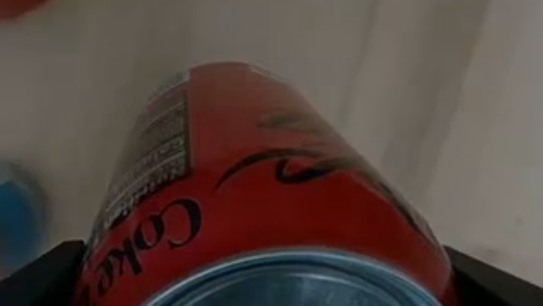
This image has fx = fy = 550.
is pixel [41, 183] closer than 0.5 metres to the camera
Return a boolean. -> True
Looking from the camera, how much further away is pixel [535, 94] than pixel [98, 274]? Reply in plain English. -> Behind pixel [98, 274], at a greater camera distance, sits pixel [535, 94], by 0.189 metres.
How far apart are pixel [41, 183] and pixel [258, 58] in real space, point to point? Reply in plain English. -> The straight-line distance between pixel [41, 183] and pixel [258, 58] is 0.091 metres.
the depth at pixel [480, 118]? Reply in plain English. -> The depth at pixel [480, 118] is 0.265 metres.
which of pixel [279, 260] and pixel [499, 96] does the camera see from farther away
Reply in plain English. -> Seen from the camera, of pixel [279, 260] and pixel [499, 96] the further one is pixel [499, 96].
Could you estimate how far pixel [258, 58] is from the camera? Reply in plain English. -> In camera coordinates, pixel [258, 58] has a depth of 0.203 metres.
